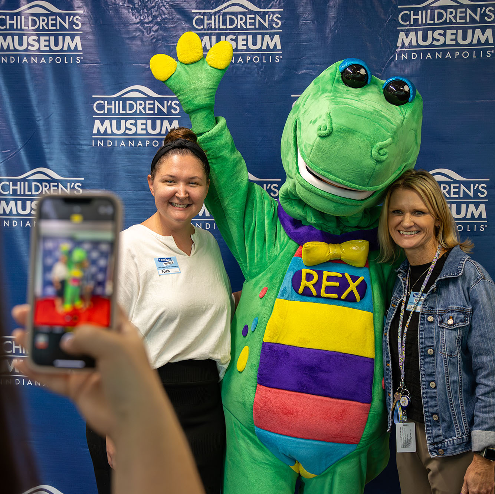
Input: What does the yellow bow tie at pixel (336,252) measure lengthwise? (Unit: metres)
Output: 0.2 metres.
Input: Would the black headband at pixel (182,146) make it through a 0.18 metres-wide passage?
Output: Yes.
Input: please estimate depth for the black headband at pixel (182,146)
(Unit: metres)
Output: 2.1 metres.
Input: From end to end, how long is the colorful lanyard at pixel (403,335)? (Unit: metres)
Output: 0.5 metres.
